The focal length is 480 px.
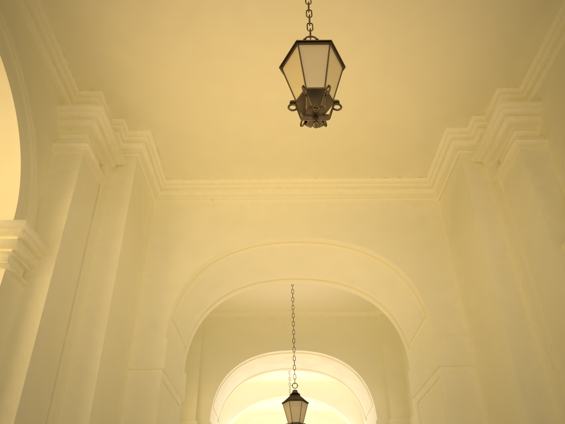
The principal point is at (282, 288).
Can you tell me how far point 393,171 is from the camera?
292 inches

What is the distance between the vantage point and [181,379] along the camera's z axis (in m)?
7.31

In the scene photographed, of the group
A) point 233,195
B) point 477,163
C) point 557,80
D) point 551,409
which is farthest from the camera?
point 233,195

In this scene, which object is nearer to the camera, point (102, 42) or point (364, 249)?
point (102, 42)

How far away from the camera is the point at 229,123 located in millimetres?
6565

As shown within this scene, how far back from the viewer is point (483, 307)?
5992 millimetres

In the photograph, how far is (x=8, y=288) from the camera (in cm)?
454

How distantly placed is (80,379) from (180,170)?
3.58 metres

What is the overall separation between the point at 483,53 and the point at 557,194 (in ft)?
6.18

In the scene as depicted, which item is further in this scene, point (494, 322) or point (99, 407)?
point (494, 322)

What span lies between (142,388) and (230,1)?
4585 mm

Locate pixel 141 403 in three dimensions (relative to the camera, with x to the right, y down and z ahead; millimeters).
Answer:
(-1757, 1422, 6024)

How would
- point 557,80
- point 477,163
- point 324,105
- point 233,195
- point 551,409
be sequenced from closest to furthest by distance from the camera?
1. point 324,105
2. point 551,409
3. point 557,80
4. point 477,163
5. point 233,195

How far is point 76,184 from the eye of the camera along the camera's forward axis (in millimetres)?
5492

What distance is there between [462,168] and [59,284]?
5.30 meters

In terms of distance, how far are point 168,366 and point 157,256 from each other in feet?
5.47

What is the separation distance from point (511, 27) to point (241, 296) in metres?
7.18

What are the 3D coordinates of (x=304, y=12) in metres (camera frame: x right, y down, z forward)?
(0.24, -3.00, 5.25)

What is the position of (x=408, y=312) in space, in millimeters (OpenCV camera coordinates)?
(1920, 359, 7358)

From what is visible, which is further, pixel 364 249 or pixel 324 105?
pixel 364 249

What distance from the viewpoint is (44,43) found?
17.7ft

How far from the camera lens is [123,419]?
5.92 m

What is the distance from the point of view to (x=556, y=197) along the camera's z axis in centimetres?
535
